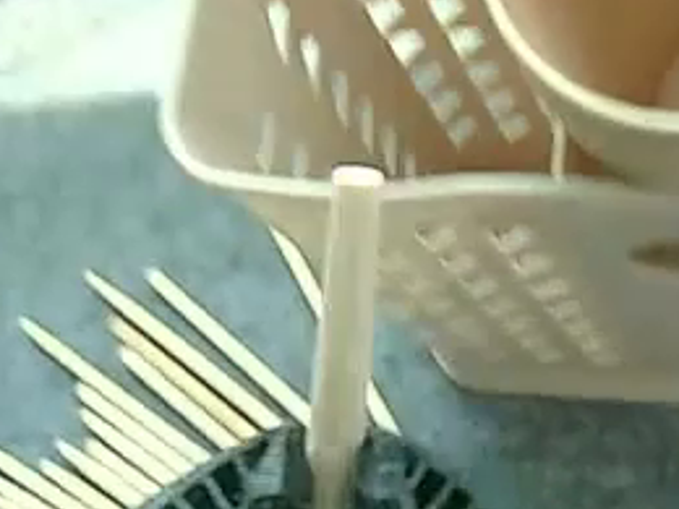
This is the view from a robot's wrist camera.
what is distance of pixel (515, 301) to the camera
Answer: 273 millimeters
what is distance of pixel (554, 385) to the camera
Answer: 343 millimeters
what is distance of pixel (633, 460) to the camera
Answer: 332 millimeters
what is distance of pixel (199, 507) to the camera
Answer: 117 millimeters
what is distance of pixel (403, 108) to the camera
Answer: 322 millimeters
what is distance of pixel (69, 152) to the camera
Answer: 452 millimeters
